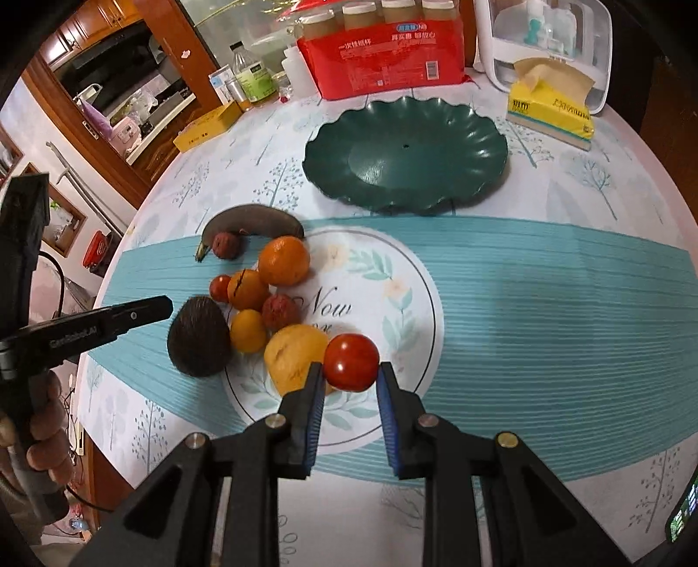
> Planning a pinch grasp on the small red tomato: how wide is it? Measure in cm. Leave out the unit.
2.4
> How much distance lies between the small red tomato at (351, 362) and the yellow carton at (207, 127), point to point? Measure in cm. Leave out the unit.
66.7
